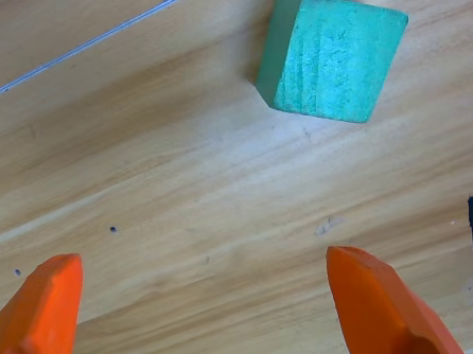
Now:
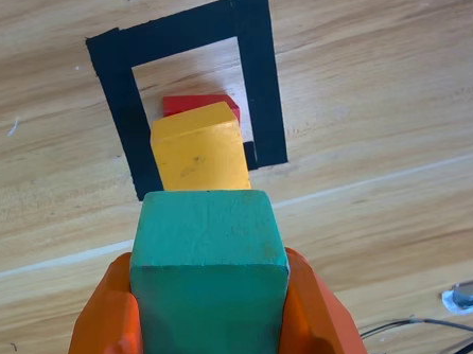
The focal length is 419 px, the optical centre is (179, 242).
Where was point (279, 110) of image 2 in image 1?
out of view
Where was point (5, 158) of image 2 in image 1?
hidden
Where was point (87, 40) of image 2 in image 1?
[470, 198]
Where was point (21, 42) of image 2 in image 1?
[403, 210]
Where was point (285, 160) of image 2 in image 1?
out of view
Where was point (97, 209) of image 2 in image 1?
hidden
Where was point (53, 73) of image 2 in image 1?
[426, 230]
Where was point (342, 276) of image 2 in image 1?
out of view
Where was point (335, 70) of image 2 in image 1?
out of view
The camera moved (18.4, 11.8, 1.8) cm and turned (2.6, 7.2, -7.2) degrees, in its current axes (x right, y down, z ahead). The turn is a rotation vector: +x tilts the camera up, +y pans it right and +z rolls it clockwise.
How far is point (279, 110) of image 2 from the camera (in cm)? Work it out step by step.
Same point in image 1: out of view, so can't triangulate
Estimated depth ~ 25.7 cm
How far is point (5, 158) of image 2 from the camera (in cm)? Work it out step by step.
Same point in image 1: hidden, so can't triangulate
Estimated depth ~ 26.2 cm
